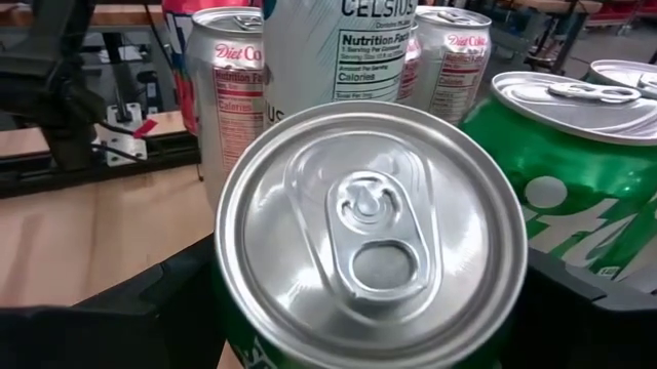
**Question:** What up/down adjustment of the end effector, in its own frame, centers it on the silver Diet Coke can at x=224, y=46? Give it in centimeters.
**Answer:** In the gripper's own frame, the vertical correction needed to align with the silver Diet Coke can at x=224, y=46 is 6.0 cm up.

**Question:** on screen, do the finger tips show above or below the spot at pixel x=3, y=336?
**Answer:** In the photo, the finger tips are above the spot at pixel x=3, y=336.

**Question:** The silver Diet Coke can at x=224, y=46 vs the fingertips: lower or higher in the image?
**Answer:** In the image, the silver Diet Coke can at x=224, y=46 appears higher than the fingertips.

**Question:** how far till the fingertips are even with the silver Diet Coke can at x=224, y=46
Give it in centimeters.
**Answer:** 7.0 cm more.

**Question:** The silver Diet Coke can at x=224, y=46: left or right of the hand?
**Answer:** The answer is left.

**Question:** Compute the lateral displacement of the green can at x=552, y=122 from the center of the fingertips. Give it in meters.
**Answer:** 0.058 m right to line up with the green can at x=552, y=122.

